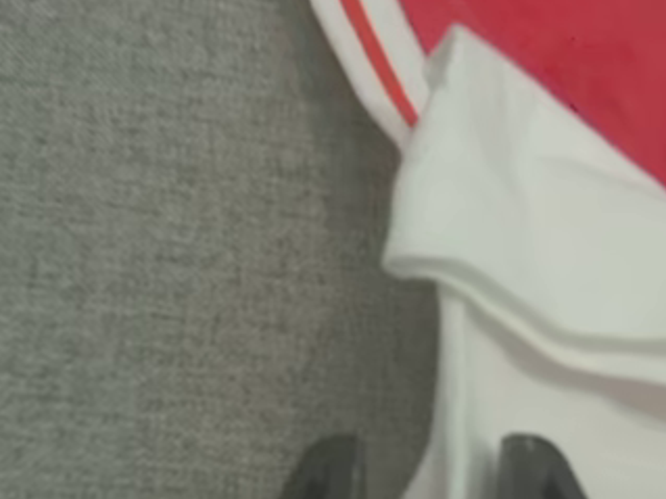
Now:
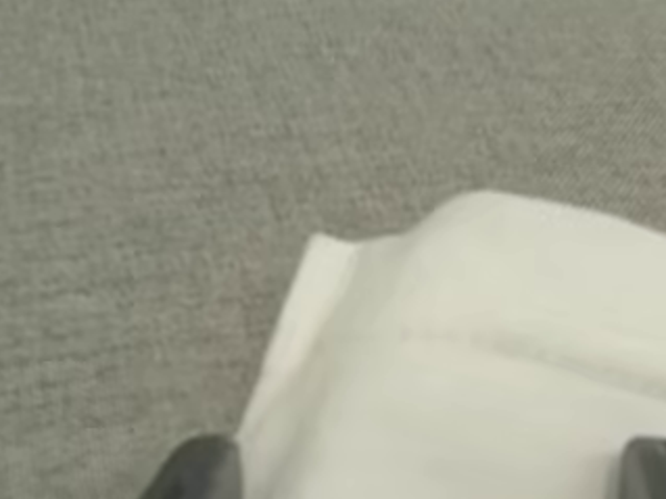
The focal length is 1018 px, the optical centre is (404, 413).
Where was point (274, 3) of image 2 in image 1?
out of view
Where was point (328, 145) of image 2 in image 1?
out of view
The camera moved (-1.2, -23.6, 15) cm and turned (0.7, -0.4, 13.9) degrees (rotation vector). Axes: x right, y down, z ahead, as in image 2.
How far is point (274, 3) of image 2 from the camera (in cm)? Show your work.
Match in image 1: out of view, so can't triangulate
Depth ≈ 15.5 cm
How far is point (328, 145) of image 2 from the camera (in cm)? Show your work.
Match in image 1: out of view, so can't triangulate
Depth ≈ 13.8 cm
